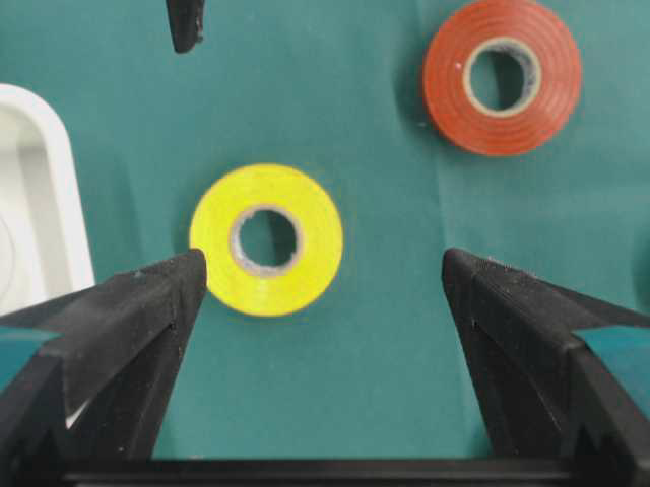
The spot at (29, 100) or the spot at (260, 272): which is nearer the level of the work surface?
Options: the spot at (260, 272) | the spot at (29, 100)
the spot at (260, 272)
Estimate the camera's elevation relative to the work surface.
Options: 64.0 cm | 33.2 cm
33.2 cm
